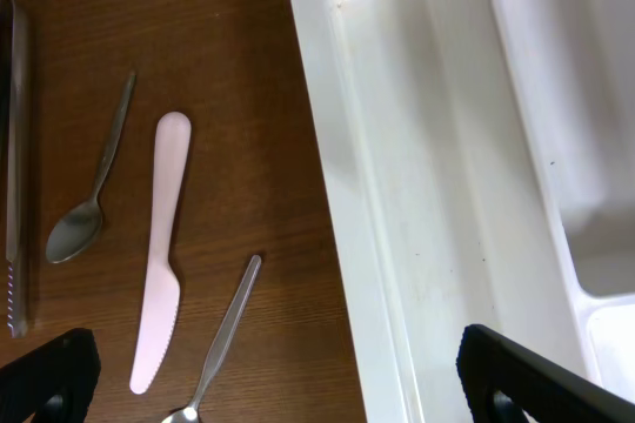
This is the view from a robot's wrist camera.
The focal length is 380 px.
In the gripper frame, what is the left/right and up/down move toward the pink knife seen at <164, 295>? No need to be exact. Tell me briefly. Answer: Move the gripper 72 millimeters left and 78 millimeters down.
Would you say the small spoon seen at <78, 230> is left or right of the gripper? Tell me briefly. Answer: Left for the small spoon seen at <78, 230>.
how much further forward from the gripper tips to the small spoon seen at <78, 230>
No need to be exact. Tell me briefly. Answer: Close to 150 millimeters.
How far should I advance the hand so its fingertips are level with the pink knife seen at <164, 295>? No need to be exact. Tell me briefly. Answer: The pink knife seen at <164, 295> is 119 millimeters ahead.
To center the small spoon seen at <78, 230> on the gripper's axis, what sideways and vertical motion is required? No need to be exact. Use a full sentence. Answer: It's 135 millimeters left and 50 millimeters down in the gripper's frame.
